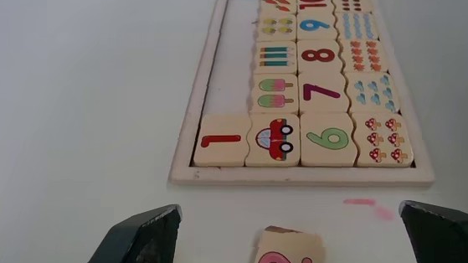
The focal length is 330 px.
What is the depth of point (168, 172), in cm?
16.8
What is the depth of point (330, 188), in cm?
15.9
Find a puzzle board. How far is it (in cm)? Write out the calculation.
Pixel: (310, 108)
Edge pixels: (193, 87), (406, 87)
Span in the image = 406 - 193 = 213 px
Actual span ≈ 12.9 cm
Distance = focal length * actual span / span in the image = 330 * 12.9 / 213 = 20.0 cm
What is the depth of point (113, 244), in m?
0.069
